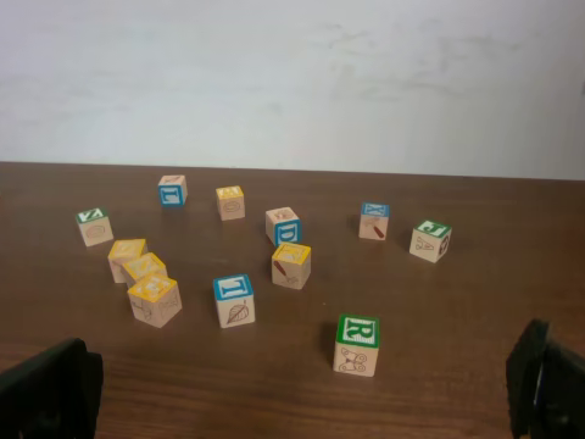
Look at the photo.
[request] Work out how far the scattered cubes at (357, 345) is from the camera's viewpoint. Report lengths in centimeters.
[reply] 27.9 cm
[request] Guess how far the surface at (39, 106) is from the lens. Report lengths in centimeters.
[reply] 61.3 cm
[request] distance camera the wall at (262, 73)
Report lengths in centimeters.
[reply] 56.2 cm
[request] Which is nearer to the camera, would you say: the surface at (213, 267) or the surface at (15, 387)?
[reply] The surface at (15, 387)
